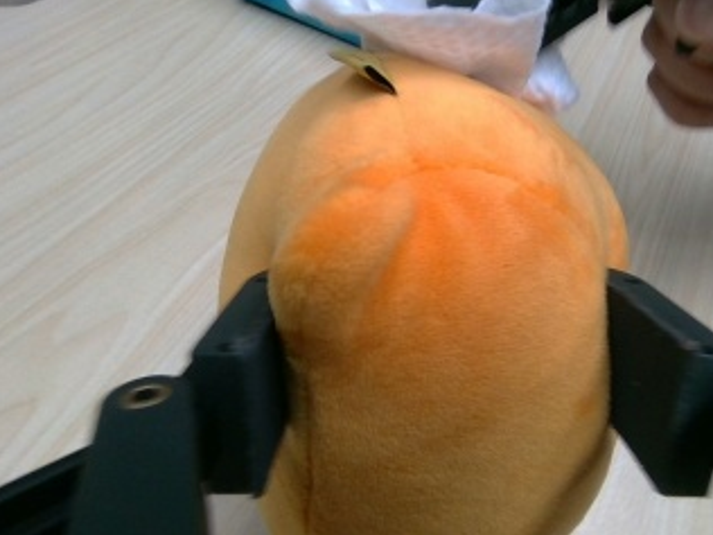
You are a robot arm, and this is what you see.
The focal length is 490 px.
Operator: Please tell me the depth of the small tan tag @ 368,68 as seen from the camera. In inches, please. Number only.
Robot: 3.5
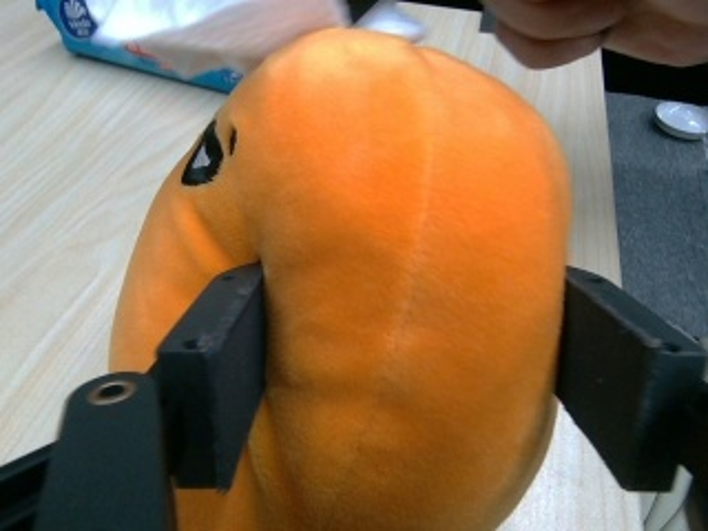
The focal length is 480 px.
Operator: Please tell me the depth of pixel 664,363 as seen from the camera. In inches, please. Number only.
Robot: 2.5
